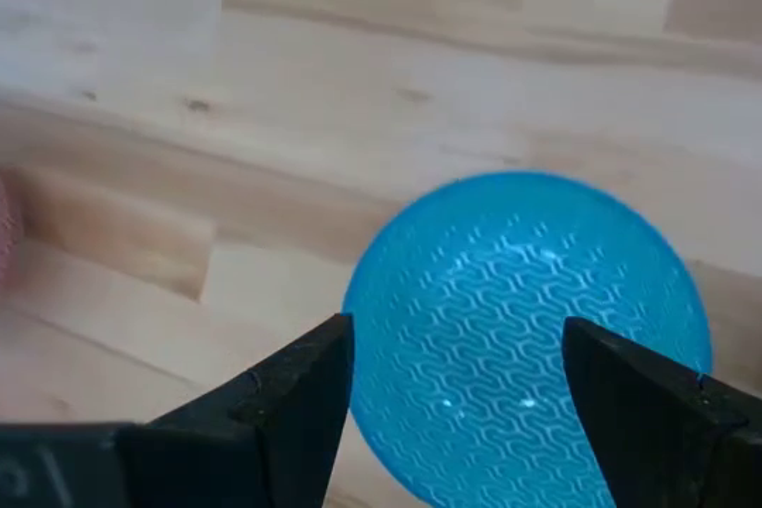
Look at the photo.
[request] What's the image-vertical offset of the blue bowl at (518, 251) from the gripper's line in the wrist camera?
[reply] Up by 6 mm
